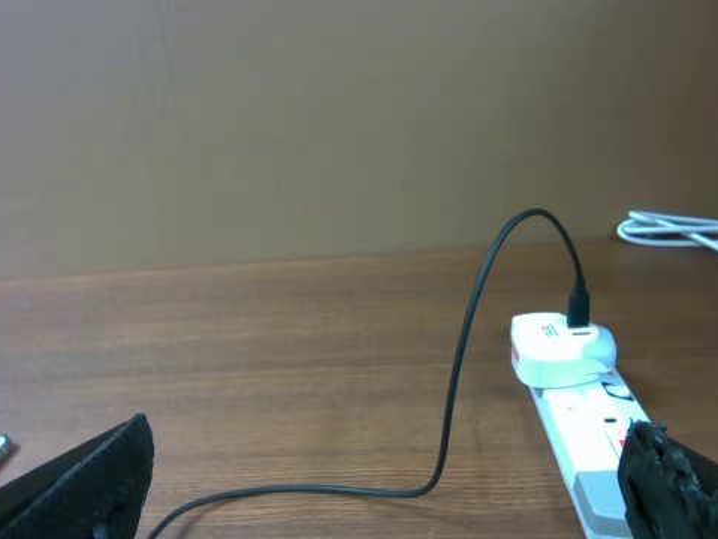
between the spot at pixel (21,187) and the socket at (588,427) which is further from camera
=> spot at pixel (21,187)
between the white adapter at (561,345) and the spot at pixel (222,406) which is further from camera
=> spot at pixel (222,406)
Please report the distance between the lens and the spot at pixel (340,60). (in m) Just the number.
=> 0.544
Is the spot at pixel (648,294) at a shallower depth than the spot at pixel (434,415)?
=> No
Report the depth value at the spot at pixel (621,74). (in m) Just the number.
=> 0.541
